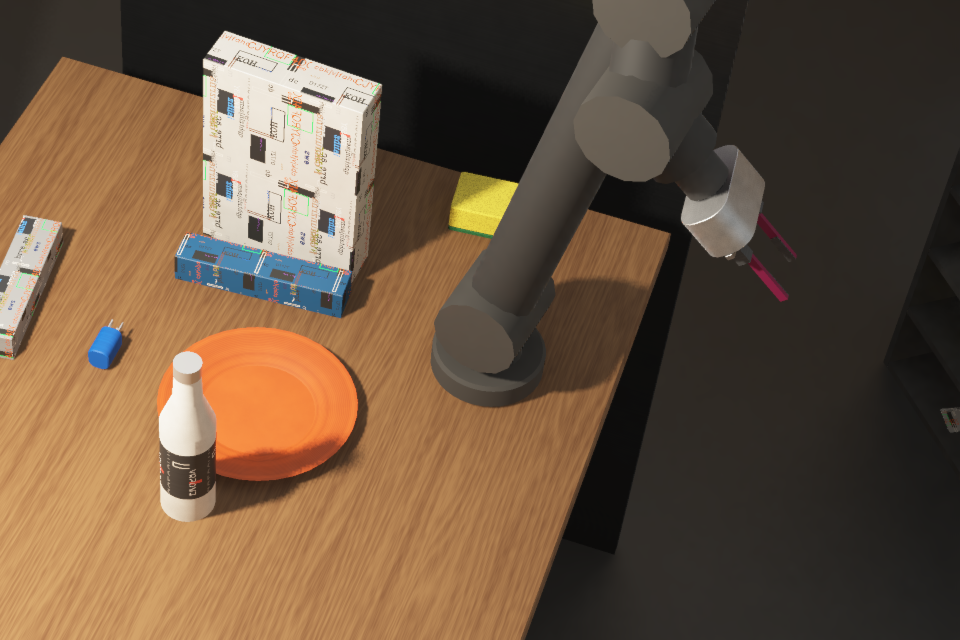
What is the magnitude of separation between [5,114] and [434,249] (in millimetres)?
1707

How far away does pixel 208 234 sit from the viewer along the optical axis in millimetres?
2671

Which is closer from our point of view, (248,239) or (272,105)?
(272,105)

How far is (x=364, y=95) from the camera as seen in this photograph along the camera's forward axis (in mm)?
2449

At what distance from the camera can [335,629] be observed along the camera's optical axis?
2.307 meters

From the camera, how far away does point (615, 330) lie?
2.633 meters

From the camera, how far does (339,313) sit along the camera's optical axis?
2596 millimetres

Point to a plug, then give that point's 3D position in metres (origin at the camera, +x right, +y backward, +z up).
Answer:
[105,346], at (-0.429, -2.499, -0.030)

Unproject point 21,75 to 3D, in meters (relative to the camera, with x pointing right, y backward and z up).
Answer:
(-0.887, -4.223, 0.473)

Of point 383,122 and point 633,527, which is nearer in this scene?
point 383,122

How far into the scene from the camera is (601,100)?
2.074m

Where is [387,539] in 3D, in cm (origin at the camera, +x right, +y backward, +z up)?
(-10.1, -239.2, -24.1)

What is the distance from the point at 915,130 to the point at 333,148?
215.9 cm

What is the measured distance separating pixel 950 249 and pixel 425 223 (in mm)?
1308

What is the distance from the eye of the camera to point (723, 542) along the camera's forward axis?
11.904 ft

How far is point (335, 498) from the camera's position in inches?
95.38

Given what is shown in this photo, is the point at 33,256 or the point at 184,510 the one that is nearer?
the point at 184,510

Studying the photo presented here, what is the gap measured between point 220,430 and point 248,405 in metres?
0.049
